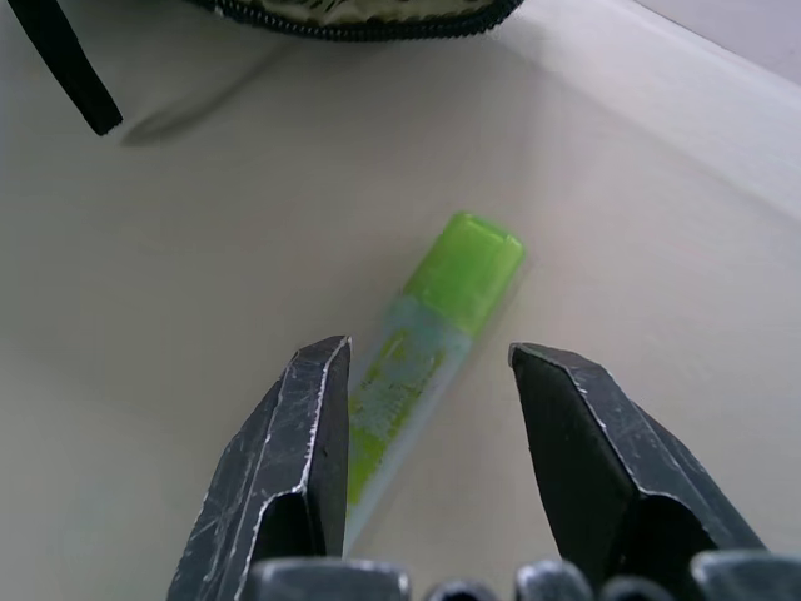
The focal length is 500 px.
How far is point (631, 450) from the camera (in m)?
0.062
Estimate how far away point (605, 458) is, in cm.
6.3
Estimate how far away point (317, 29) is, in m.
0.163
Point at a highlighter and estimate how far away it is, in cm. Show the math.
Position in the image: (463, 263)
Edge pixels: (372, 358), (437, 398)
Apparent span = √((437 − 372)² + (398 − 358)²) = 76 px
Physical span ≈ 2.2 cm
Distance from the camera = focal length × physical span ÷ apparent span = 500 × 2.2 ÷ 76 = 14.5 cm
